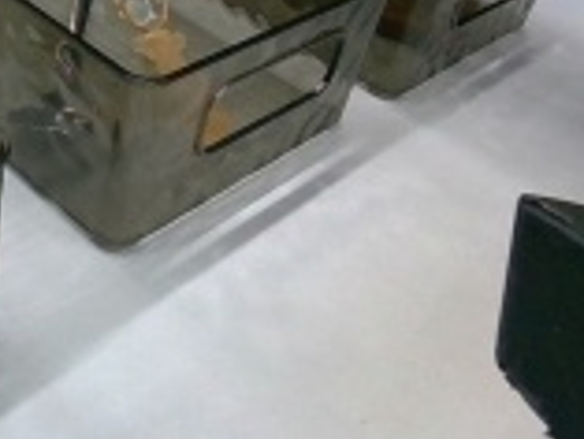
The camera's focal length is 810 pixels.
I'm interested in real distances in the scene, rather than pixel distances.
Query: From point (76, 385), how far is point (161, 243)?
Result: around 7.1 cm
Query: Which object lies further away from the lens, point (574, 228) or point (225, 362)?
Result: point (225, 362)
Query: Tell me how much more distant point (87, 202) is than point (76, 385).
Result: around 3.7 cm
